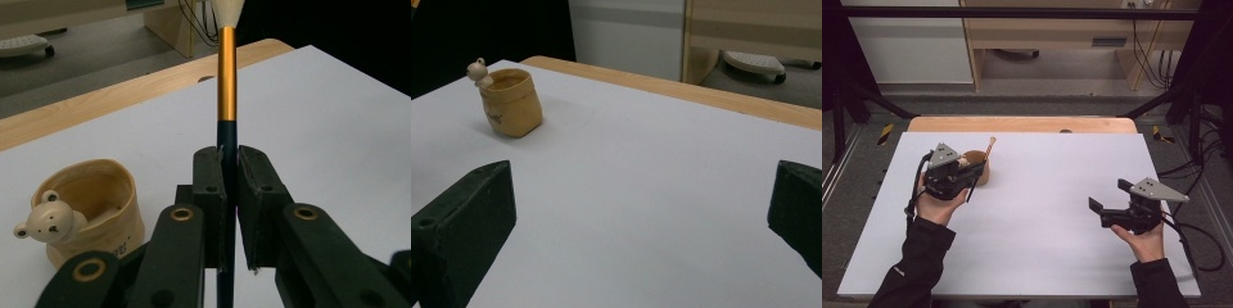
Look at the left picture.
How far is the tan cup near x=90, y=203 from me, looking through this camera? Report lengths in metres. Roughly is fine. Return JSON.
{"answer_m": 0.26}

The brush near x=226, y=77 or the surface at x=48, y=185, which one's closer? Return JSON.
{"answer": "brush near x=226, y=77"}

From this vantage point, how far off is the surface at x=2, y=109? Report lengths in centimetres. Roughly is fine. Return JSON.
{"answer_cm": 132}

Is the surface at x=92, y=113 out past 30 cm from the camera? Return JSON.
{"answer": true}

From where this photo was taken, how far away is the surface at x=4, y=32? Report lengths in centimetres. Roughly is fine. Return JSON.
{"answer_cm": 113}

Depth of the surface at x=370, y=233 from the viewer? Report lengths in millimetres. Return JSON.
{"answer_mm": 294}

